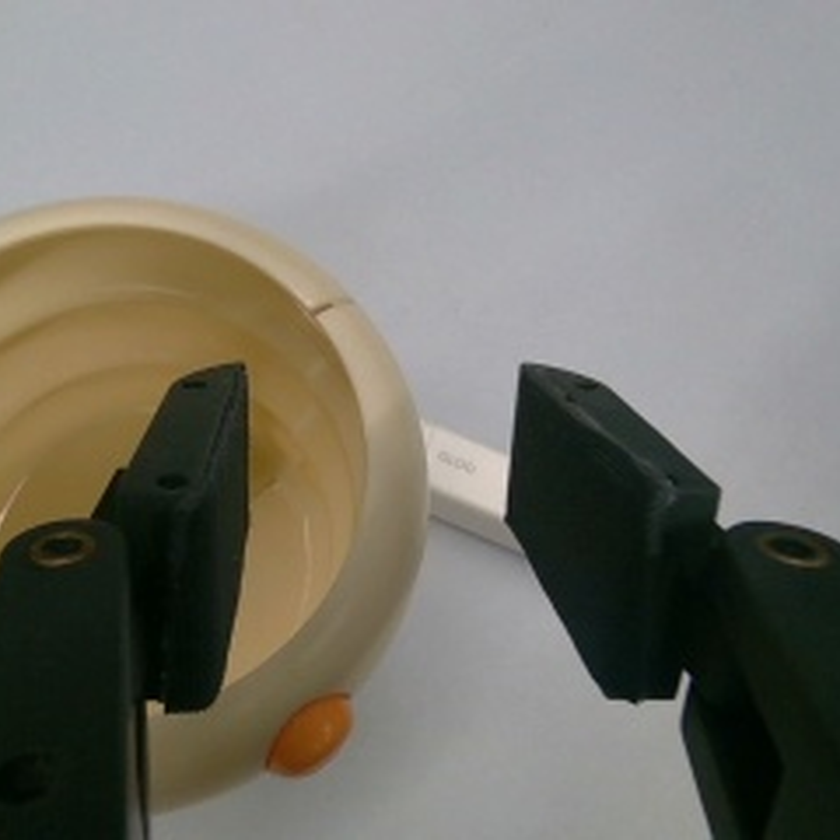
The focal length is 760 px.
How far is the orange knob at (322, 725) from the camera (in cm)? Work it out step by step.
Actual span ≈ 1.4 cm
Edges: (276, 771), (348, 700)
Span in the image = √((348 − 276)² + (771 − 700)²) = 101 px
Distance from the camera = focal length × actual span / span in the image = 760 × 1.4 / 101 = 10.5 cm
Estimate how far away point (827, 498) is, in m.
0.240
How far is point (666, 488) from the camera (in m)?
0.078
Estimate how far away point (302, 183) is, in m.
0.253
